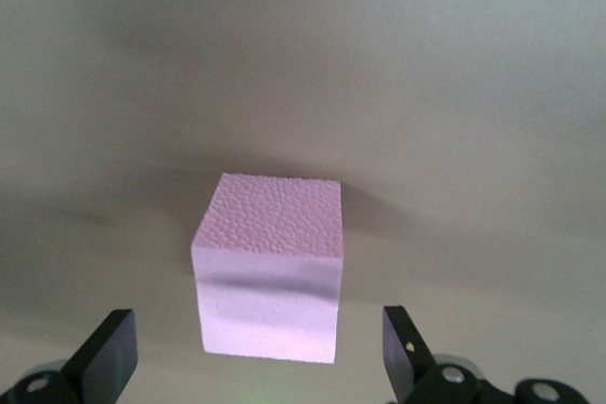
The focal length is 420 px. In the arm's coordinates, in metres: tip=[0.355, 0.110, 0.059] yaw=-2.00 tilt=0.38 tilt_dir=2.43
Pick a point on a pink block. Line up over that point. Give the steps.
Pink block: pixel (267, 247)
Going straight down, the gripper lands at: (260, 309)
Error right in the picture: about 0.002 m
Error up in the picture: about 0.026 m
Picture right, in the arm's axes = (cos(yaw), sin(yaw)) = (cos(-2.00), sin(-2.00)) = (-0.416, -0.909)
Picture up, in the arm's axes = (-sin(yaw), cos(yaw)) = (0.909, -0.416)
Move = error right * picture right + error up * picture up = 0.002 * (-0.416, -0.909) + 0.026 * (0.909, -0.416) = (0.023, -0.013) m
Goal = tip + move = (0.355, 0.110) + (0.023, -0.013) = (0.378, 0.097) m
Length of the move = sqrt(0.023^2 + (-0.013)^2) = 0.026 m
Lined up before the move (within 0.02 m)? 0.026 >= 0.02, so no
